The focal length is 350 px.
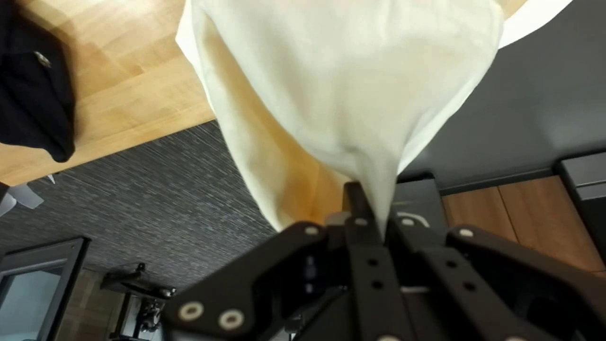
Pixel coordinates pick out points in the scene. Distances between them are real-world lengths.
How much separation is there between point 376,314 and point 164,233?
3367mm

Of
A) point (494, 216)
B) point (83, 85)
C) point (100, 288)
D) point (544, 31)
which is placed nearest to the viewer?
point (83, 85)

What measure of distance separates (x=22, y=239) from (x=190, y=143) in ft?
7.425

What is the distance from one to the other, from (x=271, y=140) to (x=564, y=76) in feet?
6.007

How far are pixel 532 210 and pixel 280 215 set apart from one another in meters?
2.232

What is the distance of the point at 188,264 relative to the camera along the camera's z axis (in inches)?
148.60

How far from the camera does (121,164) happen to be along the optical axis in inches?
89.93

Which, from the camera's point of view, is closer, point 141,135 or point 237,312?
point 237,312

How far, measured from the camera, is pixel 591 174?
1.910 m

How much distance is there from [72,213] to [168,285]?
72.86 inches

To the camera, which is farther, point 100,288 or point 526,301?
point 100,288

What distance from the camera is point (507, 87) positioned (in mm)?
1595

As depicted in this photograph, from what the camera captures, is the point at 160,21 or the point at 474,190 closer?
the point at 160,21

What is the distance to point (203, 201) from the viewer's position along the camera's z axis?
271.1 centimetres

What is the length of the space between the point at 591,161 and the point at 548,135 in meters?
0.333

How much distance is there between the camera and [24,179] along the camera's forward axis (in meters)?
0.563

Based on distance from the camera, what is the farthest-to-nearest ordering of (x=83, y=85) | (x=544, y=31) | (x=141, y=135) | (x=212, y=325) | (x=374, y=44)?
1. (x=544, y=31)
2. (x=141, y=135)
3. (x=83, y=85)
4. (x=374, y=44)
5. (x=212, y=325)

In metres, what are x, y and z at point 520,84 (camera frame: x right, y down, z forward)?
(0.985, -0.393, 1.578)

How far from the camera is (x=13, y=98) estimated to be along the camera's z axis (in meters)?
0.368

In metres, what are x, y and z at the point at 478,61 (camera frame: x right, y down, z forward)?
(0.091, -0.056, 0.180)

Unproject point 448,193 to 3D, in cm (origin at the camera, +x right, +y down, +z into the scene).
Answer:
(93.5, 14.9, 224.3)

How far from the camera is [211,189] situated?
2564mm

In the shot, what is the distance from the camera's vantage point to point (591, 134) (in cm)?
185.7
